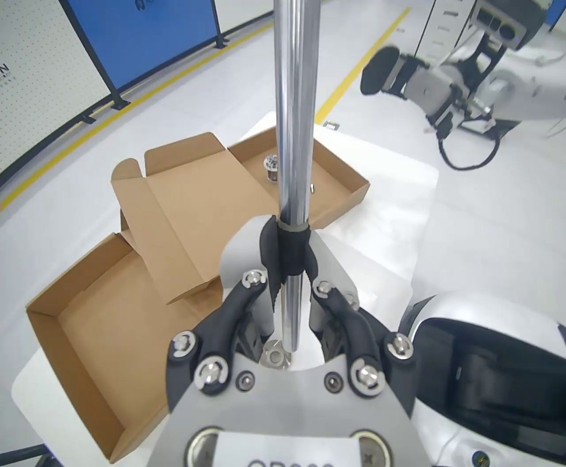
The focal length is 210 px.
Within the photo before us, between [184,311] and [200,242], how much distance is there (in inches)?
5.84

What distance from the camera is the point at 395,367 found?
0.217 feet

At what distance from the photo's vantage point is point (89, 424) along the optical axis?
28.3 cm

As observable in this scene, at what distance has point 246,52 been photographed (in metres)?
2.133

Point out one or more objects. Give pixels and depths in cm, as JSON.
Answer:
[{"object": "long shiny metal rod", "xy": [294, 110], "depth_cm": 8.5}]

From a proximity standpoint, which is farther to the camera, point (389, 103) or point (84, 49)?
point (389, 103)

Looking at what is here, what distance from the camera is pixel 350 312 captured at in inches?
3.16

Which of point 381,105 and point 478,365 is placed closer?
point 478,365

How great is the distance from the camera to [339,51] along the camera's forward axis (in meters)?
2.173

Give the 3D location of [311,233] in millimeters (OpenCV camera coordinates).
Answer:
(20, -1, 125)

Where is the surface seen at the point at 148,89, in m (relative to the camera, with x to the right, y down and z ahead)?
(-1.156, -1.297, 1.802)

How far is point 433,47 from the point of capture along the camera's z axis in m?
1.912

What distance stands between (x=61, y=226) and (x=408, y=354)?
5.603ft

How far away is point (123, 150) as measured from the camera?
1.441m

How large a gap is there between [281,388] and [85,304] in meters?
0.546

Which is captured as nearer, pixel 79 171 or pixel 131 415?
pixel 131 415

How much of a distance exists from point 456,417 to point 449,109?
31.56 inches

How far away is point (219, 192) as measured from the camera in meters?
0.467
